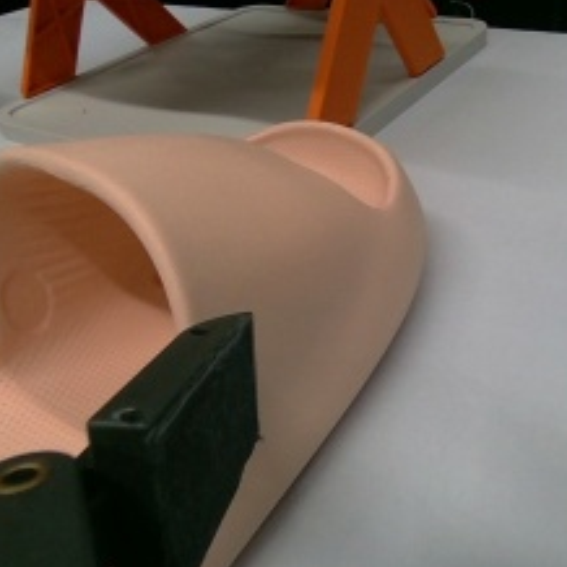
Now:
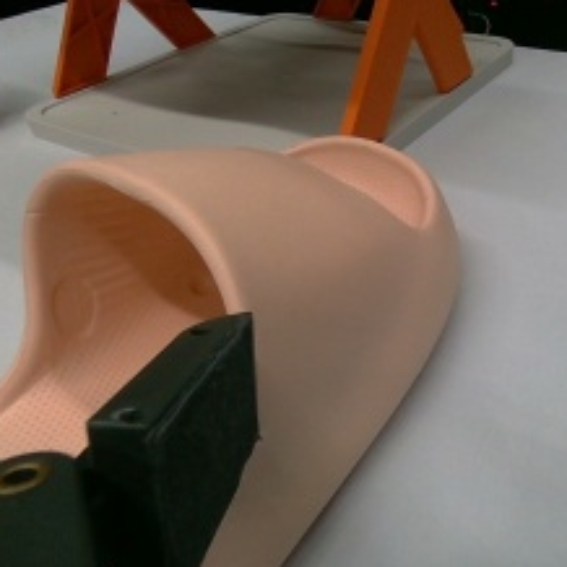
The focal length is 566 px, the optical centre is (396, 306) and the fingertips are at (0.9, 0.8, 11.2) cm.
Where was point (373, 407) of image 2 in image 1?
[335, 389]
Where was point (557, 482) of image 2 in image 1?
[530, 460]
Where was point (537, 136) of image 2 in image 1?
[510, 115]
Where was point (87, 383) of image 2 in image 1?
[42, 378]
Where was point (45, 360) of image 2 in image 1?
out of view
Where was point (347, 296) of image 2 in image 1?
[301, 278]
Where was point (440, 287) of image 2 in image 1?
[405, 267]
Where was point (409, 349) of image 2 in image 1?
[371, 331]
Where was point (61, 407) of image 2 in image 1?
[14, 402]
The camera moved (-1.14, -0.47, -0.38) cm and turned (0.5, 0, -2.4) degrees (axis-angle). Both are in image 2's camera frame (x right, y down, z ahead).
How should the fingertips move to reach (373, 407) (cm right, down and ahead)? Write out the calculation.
Same point in image 1: (335, 389)
Lens distortion: small
Corrected for the turn = (335, 389) rotated by (-0.5, 0, 2.4) degrees = (331, 391)
Disparity in x = 331 - 373 = -42 px
Pixels from centre = 331 - 396 = -65 px
Depth = (focal length × move right - pixels from centre × move ahead) / disparity = (566 × (-1.14) - (-65) × (-0.38)) / (-42) = (-645.24 - 24.7) / (-42) = -669.94 / (-42) = 16.0 cm
Right of the camera = (x - centre x) × depth / focal length = (373 - 396) × 16.0 / 566 = -0.7 cm
Down from the camera = (y - centre y) × depth / focal length = (407 - 306) × 16.0 / 566 = 2.9 cm
From the fingertips = (right, down, depth) - fingertips = (-0.7, 2.9, 16.0) - (0.9, 0.8, 11.2) = (-1.6, 2.1, 4.8) cm
Is that point where the fingertips would close? no
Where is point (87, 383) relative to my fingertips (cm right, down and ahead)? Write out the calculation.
Same point in image 1: (42, 378)
Lens distortion: small
Corrected for the turn = (42, 378) rotated by (-0.5, 0, 2.4) degrees = (39, 368)
Disparity in x = 39 - 87 = -48 px
Pixels from centre = 39 - 396 = -357 px
Depth = (focal length × move right - pixels from centre × move ahead) / disparity = (566 × (-1.14) - (-357) × (-0.38)) / (-48) = (-645.24 - 135.66) / (-48) = -780.9 / (-48) = 16.3 cm
Right of the camera = (x - centre x) × depth / focal length = (87 - 396) × 16.3 / 566 = -8.9 cm
Down from the camera = (y - centre y) × depth / focal length = (383 - 306) × 16.3 / 566 = 2.2 cm
From the fingertips = (right, down, depth) - fingertips = (-8.9, 2.2, 16.3) - (0.9, 0.8, 11.2) = (-9.8, 1.4, 5.1) cm
Is that point where the fingertips would close? no
